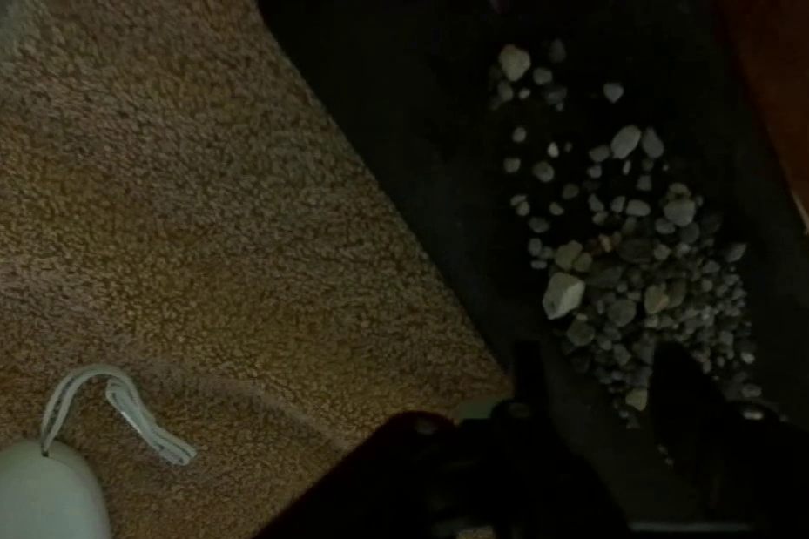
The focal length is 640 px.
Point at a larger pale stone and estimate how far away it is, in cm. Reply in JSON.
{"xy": [563, 296], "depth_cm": 20.1}
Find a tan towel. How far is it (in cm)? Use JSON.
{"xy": [176, 262], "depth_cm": 21.9}
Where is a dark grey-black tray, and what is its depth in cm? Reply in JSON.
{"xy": [455, 174], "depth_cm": 19.1}
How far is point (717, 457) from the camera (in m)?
0.123
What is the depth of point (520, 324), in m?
0.210
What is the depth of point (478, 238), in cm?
19.9
